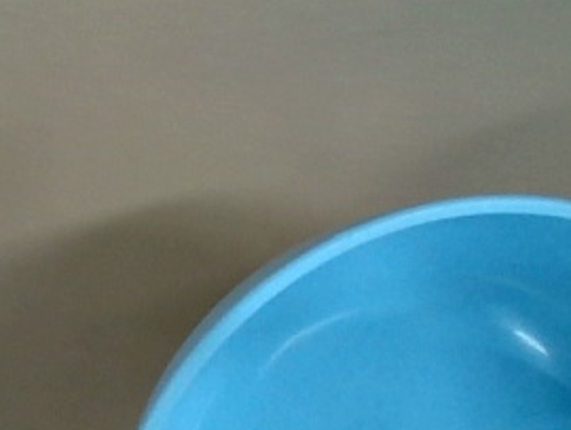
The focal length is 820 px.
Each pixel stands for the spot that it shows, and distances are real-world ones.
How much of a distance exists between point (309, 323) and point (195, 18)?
89 mm

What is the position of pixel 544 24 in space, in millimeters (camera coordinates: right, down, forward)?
(72, -54, 245)

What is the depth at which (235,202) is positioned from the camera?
0.757 ft

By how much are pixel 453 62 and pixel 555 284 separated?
0.085 m

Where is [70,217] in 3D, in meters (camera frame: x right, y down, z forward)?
(-0.059, 0.001, 0.219)

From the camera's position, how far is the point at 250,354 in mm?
180

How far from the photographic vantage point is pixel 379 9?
0.231m

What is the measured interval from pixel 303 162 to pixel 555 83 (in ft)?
0.254

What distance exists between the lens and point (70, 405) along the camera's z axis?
0.230 metres

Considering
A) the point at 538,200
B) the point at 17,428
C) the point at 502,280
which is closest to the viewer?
the point at 538,200

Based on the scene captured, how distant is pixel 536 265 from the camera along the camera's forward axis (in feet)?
0.576

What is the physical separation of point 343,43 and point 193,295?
3.21 inches

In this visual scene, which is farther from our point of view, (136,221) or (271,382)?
(136,221)

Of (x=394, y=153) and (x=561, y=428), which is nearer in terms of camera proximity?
(x=561, y=428)

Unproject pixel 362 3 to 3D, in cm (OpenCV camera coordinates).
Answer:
(2.0, -5.8, 22.9)

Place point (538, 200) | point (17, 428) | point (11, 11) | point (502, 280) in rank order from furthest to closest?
point (17, 428)
point (11, 11)
point (502, 280)
point (538, 200)

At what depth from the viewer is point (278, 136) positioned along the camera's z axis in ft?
0.756

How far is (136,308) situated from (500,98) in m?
0.120

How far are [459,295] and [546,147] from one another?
8.7 cm

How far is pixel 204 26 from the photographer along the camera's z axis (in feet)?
0.718

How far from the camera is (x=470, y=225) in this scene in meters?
0.170

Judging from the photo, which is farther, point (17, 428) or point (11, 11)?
point (17, 428)

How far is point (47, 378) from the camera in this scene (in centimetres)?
22.6
